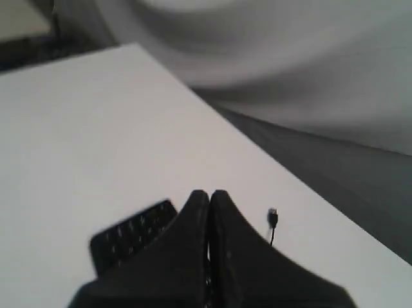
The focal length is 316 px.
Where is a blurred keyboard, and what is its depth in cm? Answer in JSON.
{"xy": [132, 234], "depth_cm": 50.1}
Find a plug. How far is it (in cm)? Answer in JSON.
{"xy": [273, 218], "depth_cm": 55.2}
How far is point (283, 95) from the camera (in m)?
0.80
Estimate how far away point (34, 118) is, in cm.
70.0
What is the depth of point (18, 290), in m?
0.43
